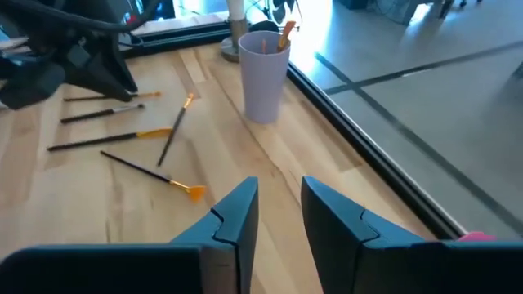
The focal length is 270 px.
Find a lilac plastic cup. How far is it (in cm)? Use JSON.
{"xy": [264, 66], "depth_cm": 36.9}
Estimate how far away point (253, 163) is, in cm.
39.2
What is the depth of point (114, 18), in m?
0.251
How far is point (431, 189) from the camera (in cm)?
140.1
